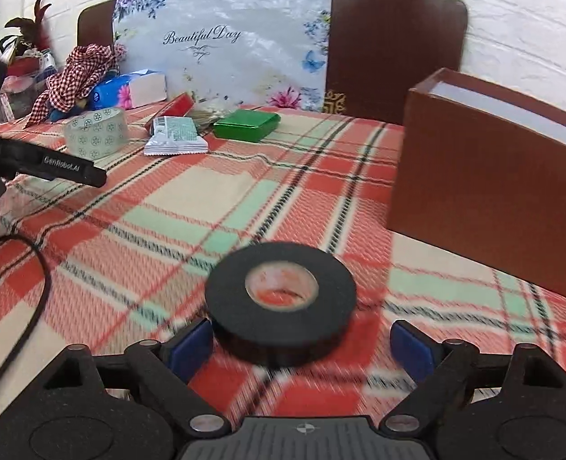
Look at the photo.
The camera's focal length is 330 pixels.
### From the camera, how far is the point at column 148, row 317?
16 cm

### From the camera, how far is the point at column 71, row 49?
65 cm

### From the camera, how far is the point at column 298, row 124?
44 cm

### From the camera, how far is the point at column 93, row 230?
22 cm

